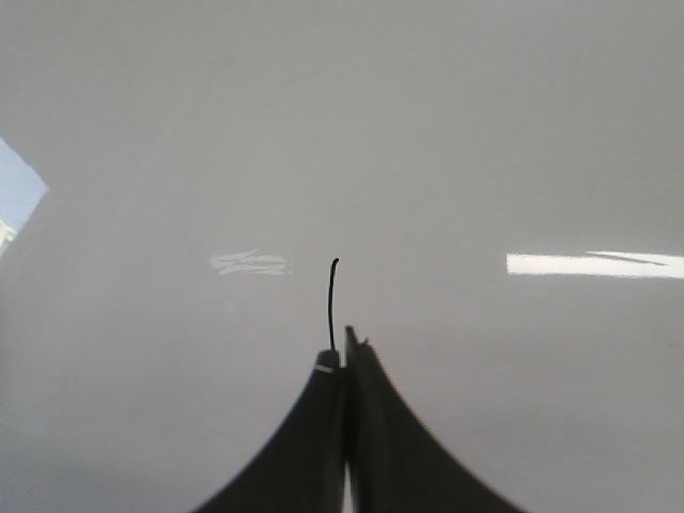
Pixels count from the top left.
Question: does pixel (357, 233) sit closer to the lens than pixel (548, 248) does
(Y/N)
Answer: N

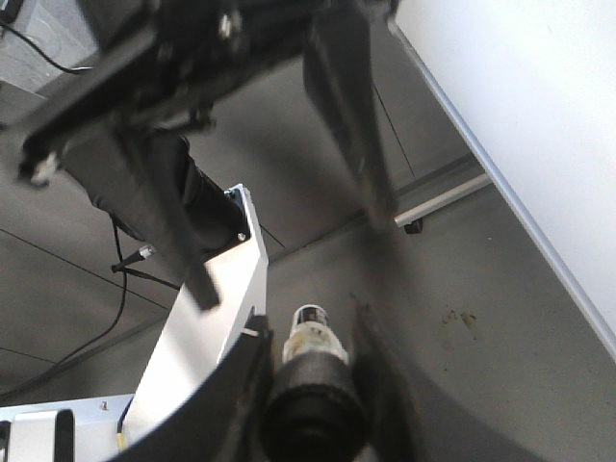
Question: does pixel (213, 31) sit closer to the lens than pixel (580, 220) does
(Y/N)
Answer: Y

